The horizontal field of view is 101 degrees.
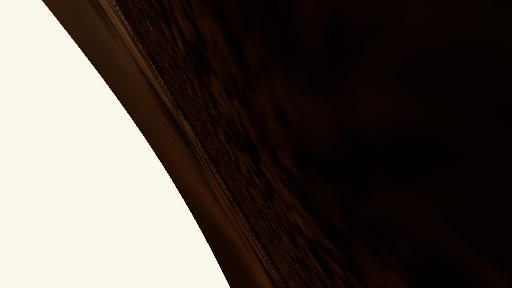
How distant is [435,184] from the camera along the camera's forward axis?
92 mm

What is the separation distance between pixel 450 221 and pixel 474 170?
0.111ft

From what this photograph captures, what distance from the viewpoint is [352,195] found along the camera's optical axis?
0.523ft

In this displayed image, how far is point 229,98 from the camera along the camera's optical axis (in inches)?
13.58

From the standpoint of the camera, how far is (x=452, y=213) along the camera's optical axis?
0.092 meters

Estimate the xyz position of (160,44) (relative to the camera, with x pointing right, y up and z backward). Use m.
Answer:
(-0.453, 0.472, -1.004)

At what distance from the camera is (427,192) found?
0.320 feet

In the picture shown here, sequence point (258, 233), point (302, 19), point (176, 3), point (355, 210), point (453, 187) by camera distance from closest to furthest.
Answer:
point (453, 187) < point (302, 19) < point (355, 210) < point (176, 3) < point (258, 233)

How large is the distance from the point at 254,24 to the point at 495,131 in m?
0.143

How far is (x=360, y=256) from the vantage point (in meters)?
0.208

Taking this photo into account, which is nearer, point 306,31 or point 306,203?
point 306,31

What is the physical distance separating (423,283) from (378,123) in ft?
0.390

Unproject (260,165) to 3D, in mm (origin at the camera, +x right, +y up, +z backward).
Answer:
(9, -42, -411)

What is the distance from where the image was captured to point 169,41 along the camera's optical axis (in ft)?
2.110

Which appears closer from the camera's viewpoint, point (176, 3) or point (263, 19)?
point (263, 19)

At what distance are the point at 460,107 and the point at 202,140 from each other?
2471mm

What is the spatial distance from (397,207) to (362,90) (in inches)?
2.85

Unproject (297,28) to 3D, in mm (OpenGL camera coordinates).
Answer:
(23, 63, -116)

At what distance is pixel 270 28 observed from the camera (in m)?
0.139

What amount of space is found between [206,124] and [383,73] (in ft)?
3.514

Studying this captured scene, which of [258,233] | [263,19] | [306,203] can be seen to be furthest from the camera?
[258,233]

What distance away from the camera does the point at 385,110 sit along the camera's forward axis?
0.094m

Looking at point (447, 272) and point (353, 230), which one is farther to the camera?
point (353, 230)
